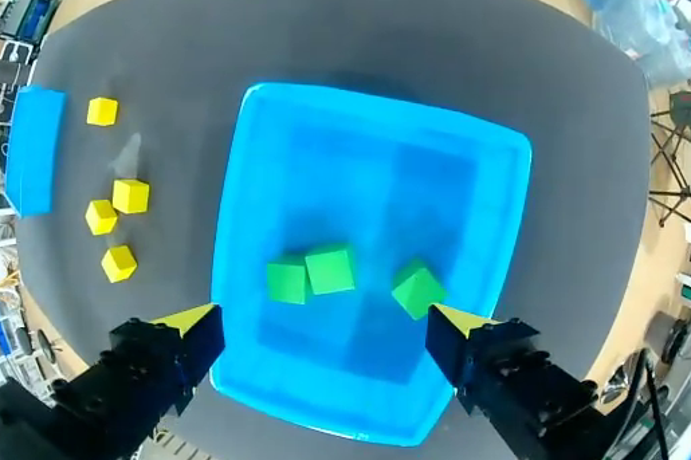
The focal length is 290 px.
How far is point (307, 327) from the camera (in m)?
0.234
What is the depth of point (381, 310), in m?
0.220
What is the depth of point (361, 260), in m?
0.219
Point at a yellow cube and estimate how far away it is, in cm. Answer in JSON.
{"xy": [130, 197], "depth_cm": 23.8}
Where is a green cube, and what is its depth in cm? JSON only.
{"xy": [416, 289], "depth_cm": 17.8}
